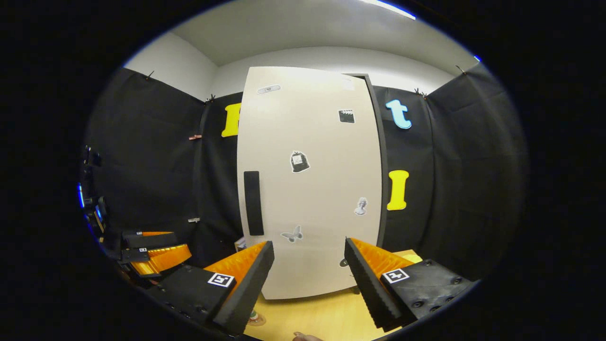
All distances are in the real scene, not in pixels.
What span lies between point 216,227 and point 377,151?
1070mm

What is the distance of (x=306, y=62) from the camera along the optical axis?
1.004 meters

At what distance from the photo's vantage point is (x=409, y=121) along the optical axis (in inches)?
32.82

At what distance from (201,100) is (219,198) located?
3.110 feet

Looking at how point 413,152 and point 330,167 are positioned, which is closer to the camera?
point 330,167

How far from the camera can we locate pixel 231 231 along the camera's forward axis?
34.31 inches

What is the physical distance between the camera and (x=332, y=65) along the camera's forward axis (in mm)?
979

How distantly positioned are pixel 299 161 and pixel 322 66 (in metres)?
1.245

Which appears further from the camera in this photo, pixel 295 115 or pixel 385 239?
pixel 385 239

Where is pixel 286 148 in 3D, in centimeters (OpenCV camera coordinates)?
(-3.4, -5.7, 28.7)

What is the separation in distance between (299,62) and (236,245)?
1.569m

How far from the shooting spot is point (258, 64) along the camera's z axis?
1.037 m

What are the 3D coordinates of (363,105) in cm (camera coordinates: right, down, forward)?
(15.0, -19.7, 32.7)

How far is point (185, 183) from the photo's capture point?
789 millimetres

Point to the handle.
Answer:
(252,202)

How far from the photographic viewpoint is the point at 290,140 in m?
0.289

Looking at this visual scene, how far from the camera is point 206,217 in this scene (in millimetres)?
861

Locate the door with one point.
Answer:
[310,184]
